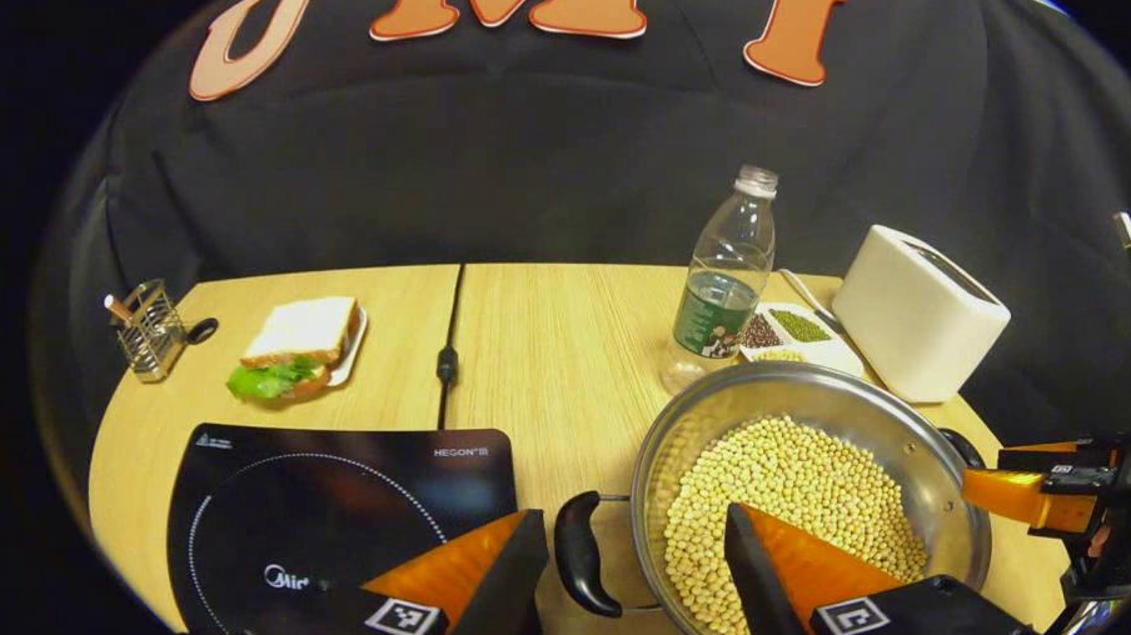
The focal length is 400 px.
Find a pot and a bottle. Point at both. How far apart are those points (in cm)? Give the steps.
Pot: pixel (746, 391), depth ≈ 27.7 cm
Bottle: pixel (730, 270), depth ≈ 26.7 cm
Offset across the image ≈ 9.8 cm
Depth offset = 27.7 - 26.7 = 1.0 cm
Total distance = √(offset across the image² + depth offset²) = √(9.8² + 1.0²) = 9.9 cm
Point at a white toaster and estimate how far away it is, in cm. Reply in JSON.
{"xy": [930, 351], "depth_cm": 34.5}
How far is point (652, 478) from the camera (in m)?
0.21
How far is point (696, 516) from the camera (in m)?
0.23
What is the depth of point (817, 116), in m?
0.42
